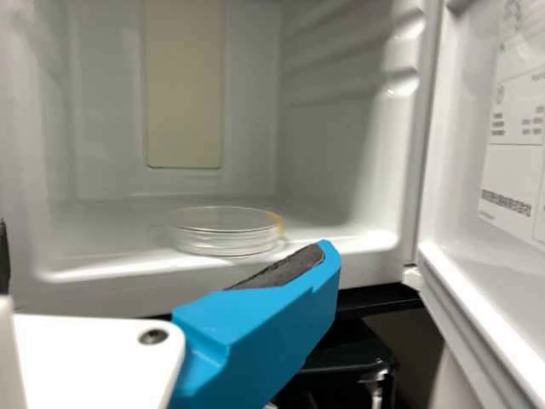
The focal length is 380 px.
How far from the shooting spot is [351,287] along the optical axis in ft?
0.849

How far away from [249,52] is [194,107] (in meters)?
0.102

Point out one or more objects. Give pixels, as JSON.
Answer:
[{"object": "petri dish", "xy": [223, 233]}]

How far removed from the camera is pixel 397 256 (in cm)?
26.5

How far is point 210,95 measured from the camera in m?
0.502

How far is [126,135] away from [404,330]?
0.383m

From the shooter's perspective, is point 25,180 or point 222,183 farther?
point 222,183

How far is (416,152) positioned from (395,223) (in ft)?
0.167

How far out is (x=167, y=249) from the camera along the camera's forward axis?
281mm

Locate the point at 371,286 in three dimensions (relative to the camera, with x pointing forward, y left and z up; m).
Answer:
(0.267, -0.069, -0.058)

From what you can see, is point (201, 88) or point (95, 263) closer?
point (95, 263)

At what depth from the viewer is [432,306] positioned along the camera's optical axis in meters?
0.243

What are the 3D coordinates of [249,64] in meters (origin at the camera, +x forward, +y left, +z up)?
(0.505, 0.029, 0.183)

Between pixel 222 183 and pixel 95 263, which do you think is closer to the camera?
pixel 95 263

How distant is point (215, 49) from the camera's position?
0.491m

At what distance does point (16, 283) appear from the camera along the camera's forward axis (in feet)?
0.732

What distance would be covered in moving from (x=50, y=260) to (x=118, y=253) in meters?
0.045

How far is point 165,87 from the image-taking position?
485mm
